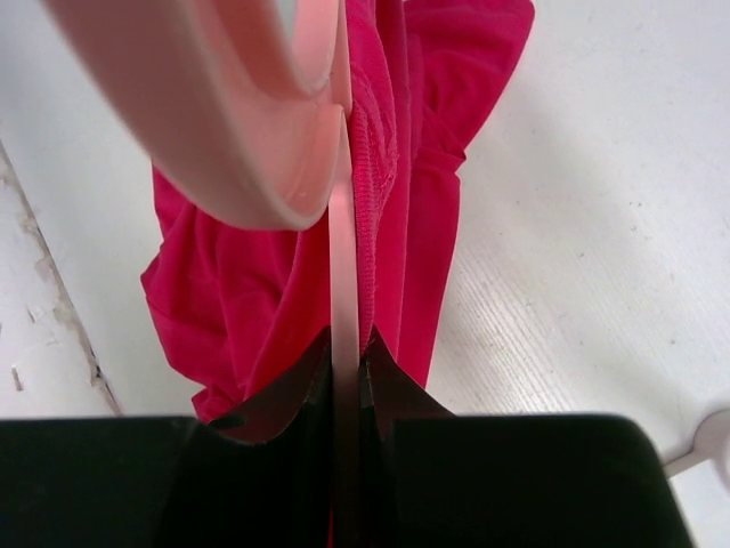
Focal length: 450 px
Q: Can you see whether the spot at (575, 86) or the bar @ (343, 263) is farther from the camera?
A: The more distant is the spot at (575, 86).
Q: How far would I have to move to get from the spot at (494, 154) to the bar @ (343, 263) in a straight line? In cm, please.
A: I'd say 25.9cm.
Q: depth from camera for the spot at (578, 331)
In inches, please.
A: I'd say 12.6in.
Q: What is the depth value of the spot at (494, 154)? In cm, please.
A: Roughly 34.0cm.
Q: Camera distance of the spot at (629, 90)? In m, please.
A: Depth: 0.344m.
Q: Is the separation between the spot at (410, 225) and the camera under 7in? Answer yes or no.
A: No
